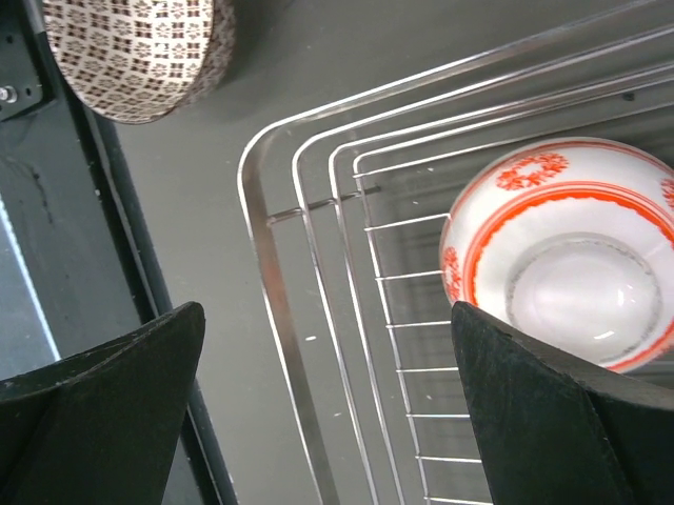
> If a crop mistakenly cut the bowl located at (137, 58) out of the photo, which half was removed, left or right?
left
> Which side, left or right, should the arm veer to avoid clipping the bowl located at (137, 58)?
right
